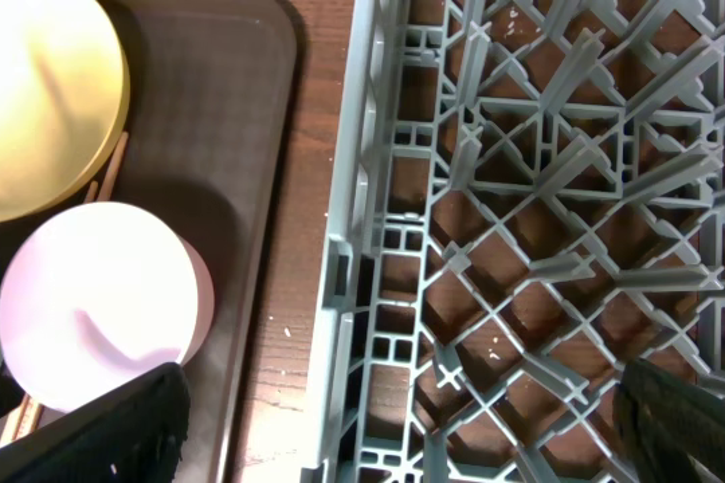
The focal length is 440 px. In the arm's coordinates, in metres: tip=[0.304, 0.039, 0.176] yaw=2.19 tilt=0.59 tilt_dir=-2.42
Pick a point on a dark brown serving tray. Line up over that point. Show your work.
Dark brown serving tray: at (208, 47)
Where the gripper would land: (415, 343)
Offset right in the image ≈ -0.149 m
Offset up in the image ≈ 0.204 m
Image right, in the arm's axes = (cos(yaw), sin(yaw)) = (cos(2.19), sin(2.19)) = (-0.580, 0.814)
Image up, in the arm's axes = (-sin(yaw), cos(yaw)) = (-0.814, -0.580)
Move = offset right * image right + offset up * image up = -0.149 * (-0.580, 0.814) + 0.204 * (-0.814, -0.580) = (-0.080, -0.240) m
Goal = tip + move = (0.304, 0.039) + (-0.080, -0.240) = (0.224, -0.201) m
Length of the move = sqrt((-0.080)^2 + (-0.240)^2) = 0.253 m
Already lined up (within 0.02 m)? 0.253 >= 0.02, so no
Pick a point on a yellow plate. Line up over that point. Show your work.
Yellow plate: at (47, 78)
Where the gripper would land: (415, 343)
Offset right in the image ≈ -0.267 m
Offset up in the image ≈ 0.182 m
Image right, in the arm's axes = (cos(yaw), sin(yaw)) = (cos(2.19), sin(2.19)) = (-0.580, 0.814)
Image up, in the arm's axes = (-sin(yaw), cos(yaw)) = (-0.814, -0.580)
Move = offset right * image right + offset up * image up = -0.267 * (-0.580, 0.814) + 0.182 * (-0.814, -0.580) = (0.007, -0.323) m
Goal = tip + move = (0.304, 0.039) + (0.007, -0.323) = (0.311, -0.284) m
Length of the move = sqrt(0.007^2 + (-0.323)^2) = 0.323 m
Already lined up (within 0.02 m)? 0.323 >= 0.02, so no
